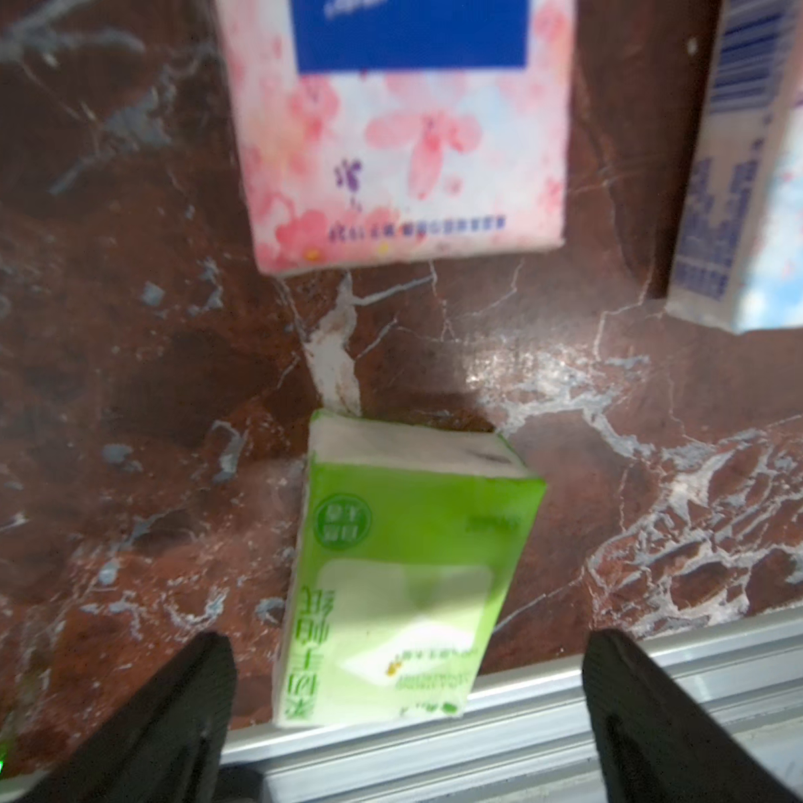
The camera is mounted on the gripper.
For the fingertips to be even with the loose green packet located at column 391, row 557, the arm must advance 0.4 inches.
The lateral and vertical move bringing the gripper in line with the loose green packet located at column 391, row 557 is 0.1 inches left and 0.7 inches up.
